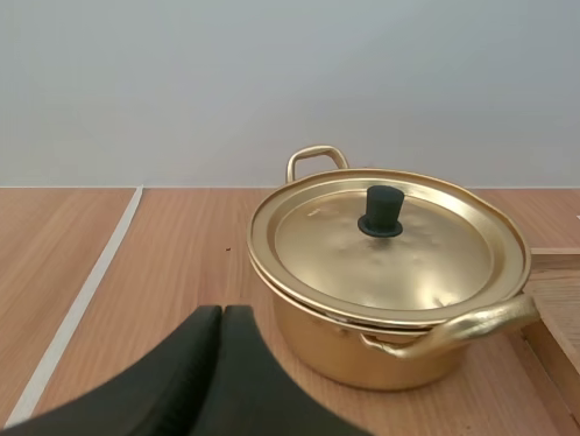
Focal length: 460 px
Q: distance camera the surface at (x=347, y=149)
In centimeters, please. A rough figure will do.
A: 48
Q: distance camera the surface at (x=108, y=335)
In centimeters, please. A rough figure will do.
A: 31
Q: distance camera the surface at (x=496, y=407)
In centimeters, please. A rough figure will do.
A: 27
